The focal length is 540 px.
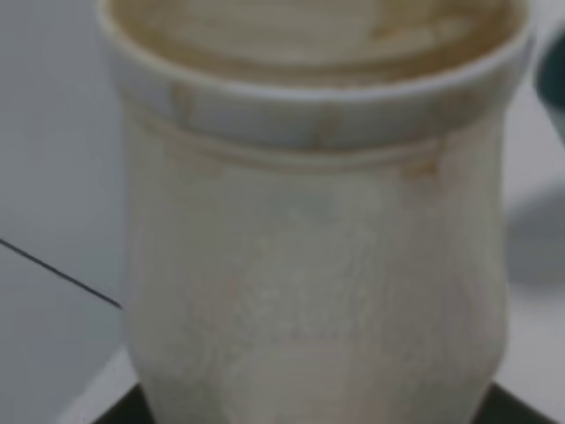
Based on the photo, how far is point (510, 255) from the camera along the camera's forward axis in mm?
314

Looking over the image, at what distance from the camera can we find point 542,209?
318 millimetres

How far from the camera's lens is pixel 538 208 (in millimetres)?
320

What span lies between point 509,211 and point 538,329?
0.268ft

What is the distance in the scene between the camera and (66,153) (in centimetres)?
50.4

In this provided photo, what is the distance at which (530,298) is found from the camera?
0.291 meters

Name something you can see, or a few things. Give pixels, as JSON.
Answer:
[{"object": "bottle", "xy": [309, 266]}]

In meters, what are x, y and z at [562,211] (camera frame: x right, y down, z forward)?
(0.160, 0.001, 0.308)

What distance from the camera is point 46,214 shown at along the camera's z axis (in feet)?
1.714

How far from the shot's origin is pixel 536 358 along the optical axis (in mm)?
270

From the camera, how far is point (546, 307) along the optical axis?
282mm

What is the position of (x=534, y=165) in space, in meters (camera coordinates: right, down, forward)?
(0.159, -0.027, 0.341)

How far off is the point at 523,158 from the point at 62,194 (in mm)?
404
